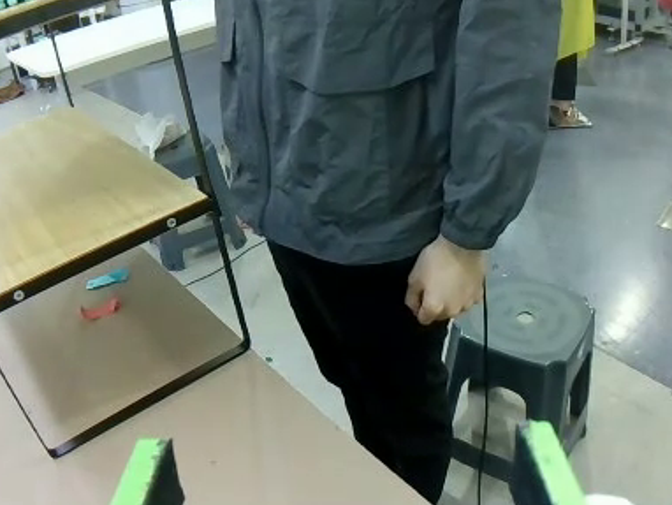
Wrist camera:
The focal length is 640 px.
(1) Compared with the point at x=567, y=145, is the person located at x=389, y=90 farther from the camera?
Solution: No.
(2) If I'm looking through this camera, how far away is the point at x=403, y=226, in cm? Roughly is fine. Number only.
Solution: 71
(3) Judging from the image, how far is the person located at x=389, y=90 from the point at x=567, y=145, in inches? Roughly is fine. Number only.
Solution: 97
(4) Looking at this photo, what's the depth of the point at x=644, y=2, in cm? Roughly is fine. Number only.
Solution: 443
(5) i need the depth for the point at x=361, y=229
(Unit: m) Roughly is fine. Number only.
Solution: 0.71
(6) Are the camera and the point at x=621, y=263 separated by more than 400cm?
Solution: No.
